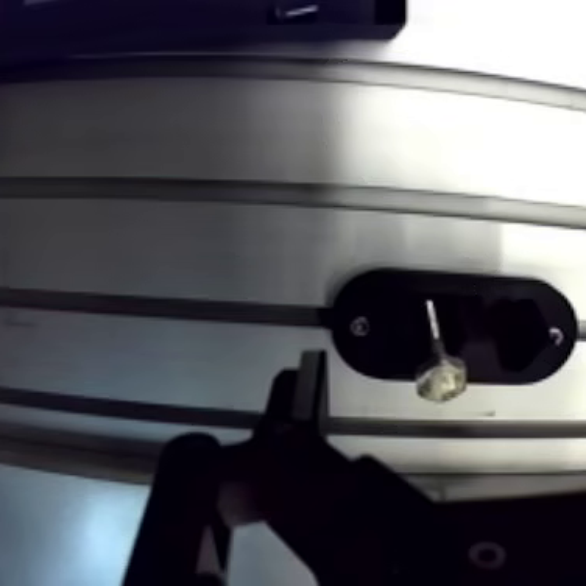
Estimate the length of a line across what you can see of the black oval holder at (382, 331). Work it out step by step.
Actual span ~ 10.8 cm
Opposite edges: (324, 322), (578, 331)
Span in the image = sqrt((578 - 324)**2 + (331 - 322)**2) = 254 px
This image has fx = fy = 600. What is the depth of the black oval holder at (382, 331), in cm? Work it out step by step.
Distance = focal length * actual span / span in the image = 600 * 10.8 / 254 = 25.5 cm
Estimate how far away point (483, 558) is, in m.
0.080
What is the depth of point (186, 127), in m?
0.221
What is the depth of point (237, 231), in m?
0.235
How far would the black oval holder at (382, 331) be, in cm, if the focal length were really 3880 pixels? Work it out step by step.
Distance = focal length * actual span / span in the image = 3880 * 10.8 / 254 = 165.0 cm
